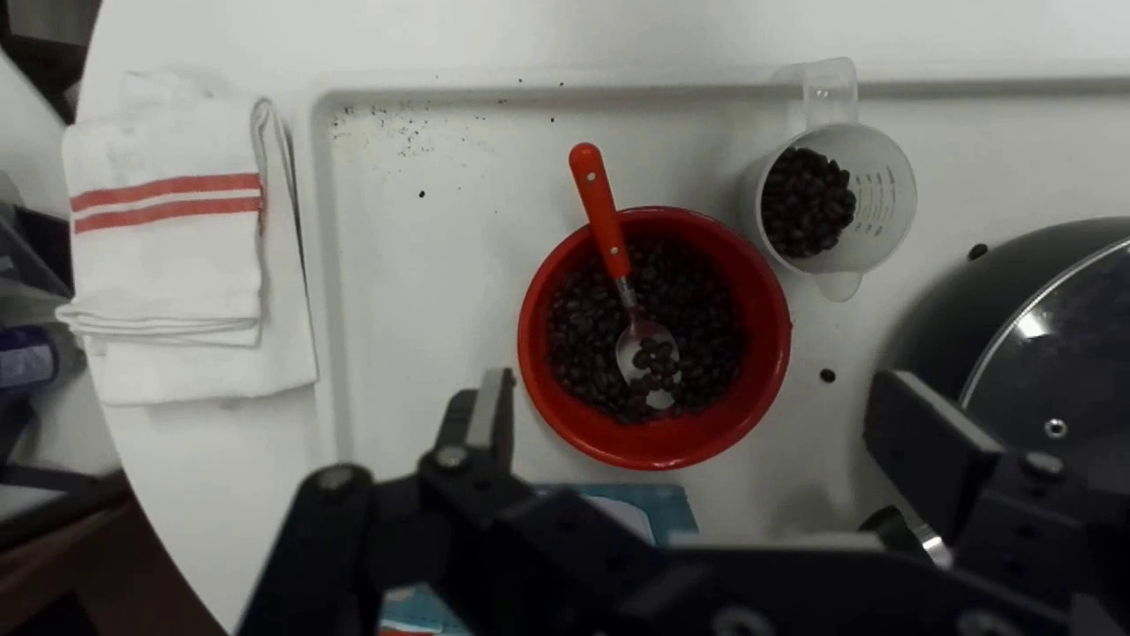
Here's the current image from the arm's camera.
**Question:** Measuring x from the photo's centre, increasing to the right, is the colourless container at (887, 191)'s horizontal error positive or negative?
**Answer:** positive

**Question:** To move the colourless container at (887, 191) farther from the middle of the picture, which way would it have to go, left or right?
**Answer:** right

